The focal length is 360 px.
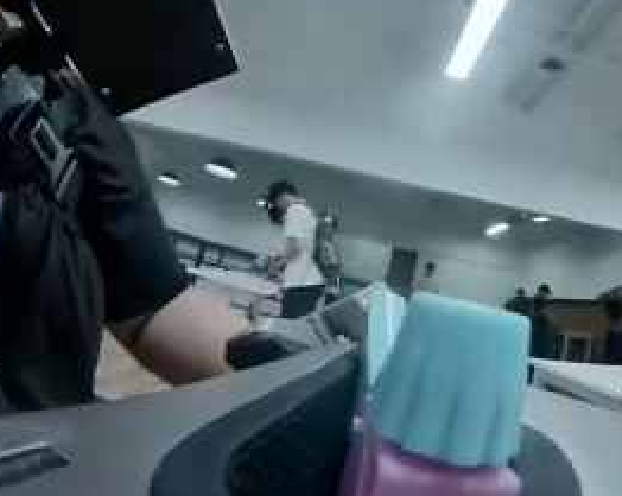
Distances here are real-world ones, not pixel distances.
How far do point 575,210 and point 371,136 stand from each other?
3137 mm

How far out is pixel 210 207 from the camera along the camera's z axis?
19.969ft

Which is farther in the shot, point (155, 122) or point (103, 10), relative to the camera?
point (155, 122)

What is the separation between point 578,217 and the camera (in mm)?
4203

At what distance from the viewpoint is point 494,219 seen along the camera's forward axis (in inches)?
214.35

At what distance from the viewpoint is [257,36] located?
14.978 feet

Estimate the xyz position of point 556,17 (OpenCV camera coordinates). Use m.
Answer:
(2.621, -2.407, 2.747)

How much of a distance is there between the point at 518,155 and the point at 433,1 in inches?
99.77

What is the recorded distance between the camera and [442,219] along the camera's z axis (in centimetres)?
556.8

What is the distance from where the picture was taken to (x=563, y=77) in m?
3.410

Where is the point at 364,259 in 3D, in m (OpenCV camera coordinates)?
(0.845, 0.204, 5.781)

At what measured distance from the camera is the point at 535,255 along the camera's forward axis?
17.452ft

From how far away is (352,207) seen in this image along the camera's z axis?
574.3 cm

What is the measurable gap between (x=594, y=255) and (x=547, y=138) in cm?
248.1

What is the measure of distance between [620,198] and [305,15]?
17.427 feet

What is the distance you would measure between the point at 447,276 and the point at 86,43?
5.873m

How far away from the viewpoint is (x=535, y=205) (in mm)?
4312

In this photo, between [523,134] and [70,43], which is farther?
[523,134]

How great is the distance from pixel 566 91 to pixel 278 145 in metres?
4.016

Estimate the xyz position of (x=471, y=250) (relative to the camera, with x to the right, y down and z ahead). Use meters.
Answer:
(2.576, 0.111, 5.503)
